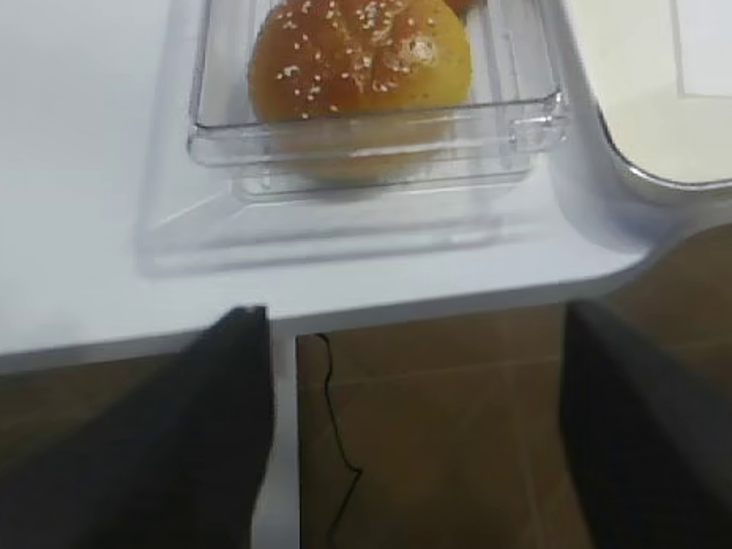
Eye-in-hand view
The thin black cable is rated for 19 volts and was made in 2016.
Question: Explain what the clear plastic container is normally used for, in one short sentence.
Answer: It is normally used to hold or store things such as food.

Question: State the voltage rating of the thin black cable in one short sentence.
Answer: The thin black cable is rated for 19 volts.

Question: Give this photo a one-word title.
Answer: Bun

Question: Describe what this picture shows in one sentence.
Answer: A shiny golden-brown sesame bun sits in a clear plastic container on a white surface, with dark gripper fingers at the bottom of the view.

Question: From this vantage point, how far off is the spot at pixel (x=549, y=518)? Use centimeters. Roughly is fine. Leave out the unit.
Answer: 103

